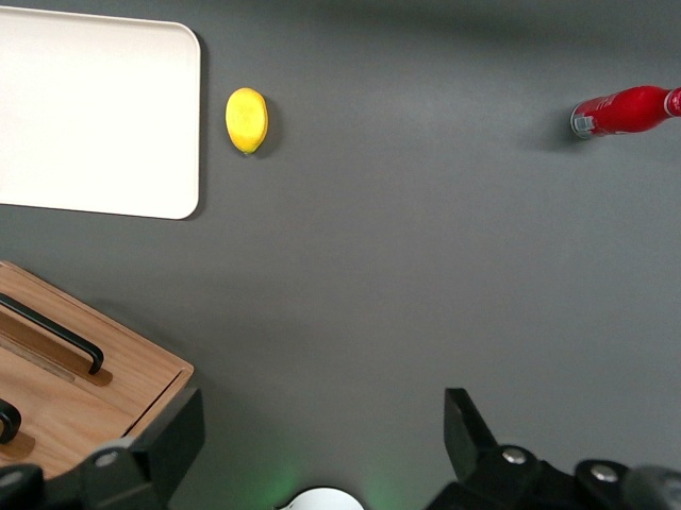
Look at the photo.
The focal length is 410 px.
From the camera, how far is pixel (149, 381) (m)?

0.578m

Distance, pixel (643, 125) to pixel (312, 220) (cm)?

42.7cm

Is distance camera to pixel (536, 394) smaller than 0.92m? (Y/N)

Y

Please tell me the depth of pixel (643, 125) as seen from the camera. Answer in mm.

456mm

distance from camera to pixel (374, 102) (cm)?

58.0cm

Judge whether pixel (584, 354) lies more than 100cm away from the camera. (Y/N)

N

